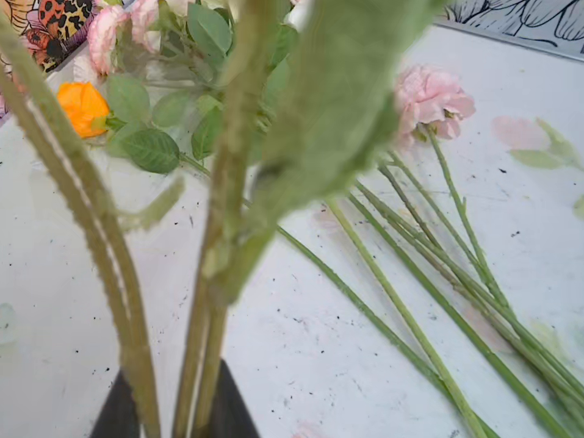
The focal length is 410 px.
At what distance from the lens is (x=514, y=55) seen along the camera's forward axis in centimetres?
50.7

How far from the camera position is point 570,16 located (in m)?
0.553

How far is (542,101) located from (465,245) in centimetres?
19.3

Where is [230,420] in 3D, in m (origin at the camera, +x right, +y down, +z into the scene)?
(-0.012, 0.033, 0.079)

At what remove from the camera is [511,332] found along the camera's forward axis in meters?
0.355

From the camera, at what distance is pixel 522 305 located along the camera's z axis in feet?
1.221

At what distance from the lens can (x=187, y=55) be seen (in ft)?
1.290

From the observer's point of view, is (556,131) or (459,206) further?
(556,131)

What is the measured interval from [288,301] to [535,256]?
194 mm

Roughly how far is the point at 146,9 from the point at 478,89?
1.150 ft

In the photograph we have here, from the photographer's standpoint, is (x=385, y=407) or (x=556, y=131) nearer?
(x=385, y=407)

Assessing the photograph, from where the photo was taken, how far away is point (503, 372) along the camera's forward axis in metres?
0.344

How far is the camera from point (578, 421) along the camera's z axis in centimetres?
33.2

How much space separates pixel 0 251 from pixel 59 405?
0.472ft

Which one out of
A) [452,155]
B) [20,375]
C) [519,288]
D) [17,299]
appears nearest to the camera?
[20,375]

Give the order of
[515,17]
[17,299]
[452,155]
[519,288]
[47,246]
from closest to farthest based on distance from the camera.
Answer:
1. [17,299]
2. [47,246]
3. [519,288]
4. [452,155]
5. [515,17]

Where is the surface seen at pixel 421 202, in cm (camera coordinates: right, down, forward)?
(10.4, -1.7, 40.4)

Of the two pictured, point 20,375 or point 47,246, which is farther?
point 47,246

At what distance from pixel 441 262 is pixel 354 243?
0.217 ft

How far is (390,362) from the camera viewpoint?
339 millimetres

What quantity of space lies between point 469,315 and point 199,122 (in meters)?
0.263

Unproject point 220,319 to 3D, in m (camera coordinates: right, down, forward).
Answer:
(-0.018, 0.022, 0.098)

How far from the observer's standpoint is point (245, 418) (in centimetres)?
8.1
